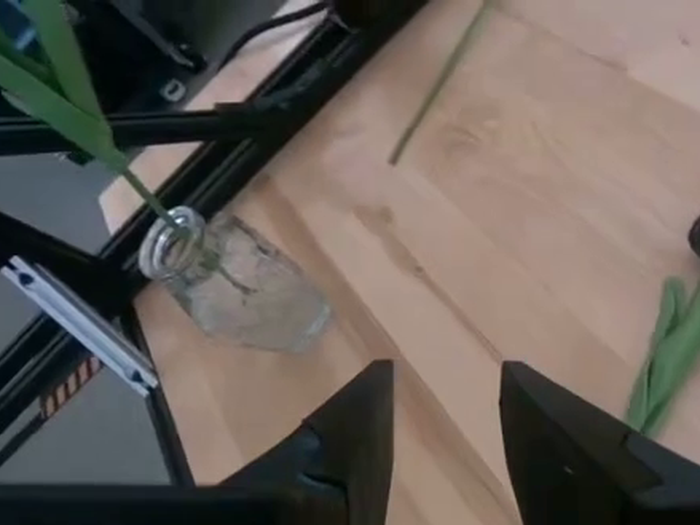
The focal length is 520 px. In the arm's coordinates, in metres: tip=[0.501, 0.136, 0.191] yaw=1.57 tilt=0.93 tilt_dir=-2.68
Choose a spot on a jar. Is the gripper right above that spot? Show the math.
Jar: at (243, 289)
Going straight down, the gripper lands at: (621, 465)
Gap right in the picture: about -0.178 m
Gap up in the picture: about 0.100 m
Picture right, in the arm's axes = (cos(yaw), sin(yaw)) = (cos(1.57), sin(1.57)) = (0.001, 1.000)
Picture up, in the arm's axes = (-sin(yaw), cos(yaw)) = (-1.000, 0.001)
Move = gap right * picture right + gap up * picture up = -0.178 * (0.001, 1.000) + 0.100 * (-1.000, 0.001) = (-0.100, -0.178) m
New position = tip + move = (0.501, 0.136) + (-0.100, -0.178) = (0.401, -0.042) m
Distance to move = sqrt((-0.100)^2 + (-0.178)^2) = 0.204 m
Lined up (within 0.02 m)? 0.204 >= 0.02, so no
